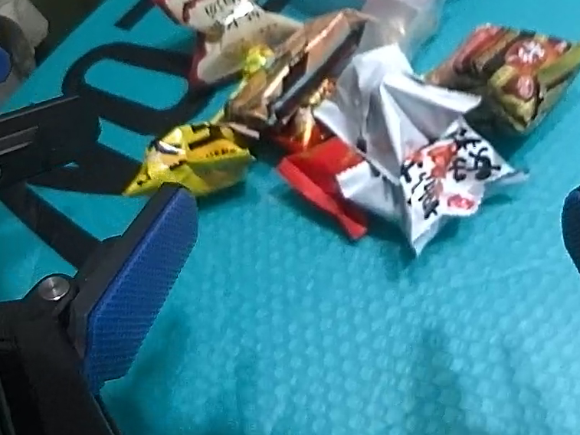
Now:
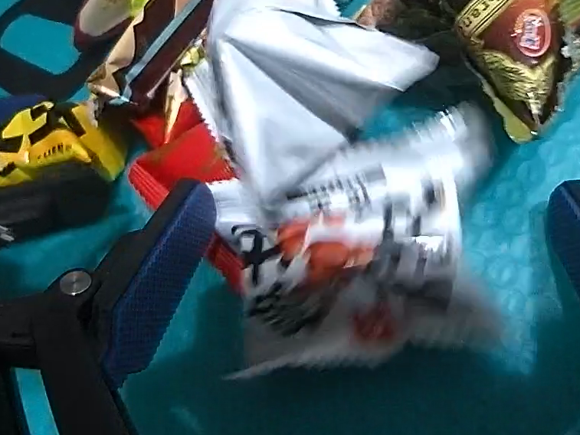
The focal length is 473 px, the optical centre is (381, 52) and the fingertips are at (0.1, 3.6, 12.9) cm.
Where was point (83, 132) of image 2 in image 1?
[236, 142]
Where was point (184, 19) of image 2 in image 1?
[312, 75]
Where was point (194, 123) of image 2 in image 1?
[328, 137]
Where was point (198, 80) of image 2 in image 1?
[325, 112]
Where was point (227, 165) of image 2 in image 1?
[360, 156]
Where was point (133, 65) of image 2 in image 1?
[277, 101]
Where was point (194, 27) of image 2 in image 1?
[317, 81]
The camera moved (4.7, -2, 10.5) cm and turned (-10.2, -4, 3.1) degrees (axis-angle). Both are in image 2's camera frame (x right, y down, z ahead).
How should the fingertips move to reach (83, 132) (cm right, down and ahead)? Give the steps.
Match in image 1: (236, 142)
Lens distortion: too large to triangulate
Depth ≈ 14.1 cm
Right of the camera ≈ -10.5 cm
Down from the camera ≈ 2.8 cm
From the fingertips = (right, down, depth) − fingertips = (-10.5, 2.8, 14.1) − (0.1, 3.6, 12.9) = (-10.6, -0.8, 1.2) cm
Would closing now pinch that exact spot? no
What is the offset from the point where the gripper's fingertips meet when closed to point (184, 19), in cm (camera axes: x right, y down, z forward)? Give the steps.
Match in image 1: (312, 75)
Lens distortion: noticeable, but triangulation still works here
Without the rotation = (312, 75) rotated by (10.2, 4, -3.1) degrees = (344, -7)
Shift in x = 344 − 184 = 160 px
Pixels from centre = 344 − 381 = -37 px
Depth = (focal length × move right − pixels from centre × move ahead) ÷ shift = (473 × 4.7 − (-37) × 10.5) ÷ 160 = (2223.1 − (-388.5)) ÷ 160 = 2611.6 ÷ 160 = 16.3 cm
Right of the camera ≈ -7.3 cm
Down from the camera ≈ -1.2 cm
From the fingertips = (right, down, depth) − fingertips = (-7.3, -1.2, 16.3) − (0.1, 3.6, 12.9) = (-7.4, -4.8, 3.4) cm
Would closing now pinch that exact spot? no
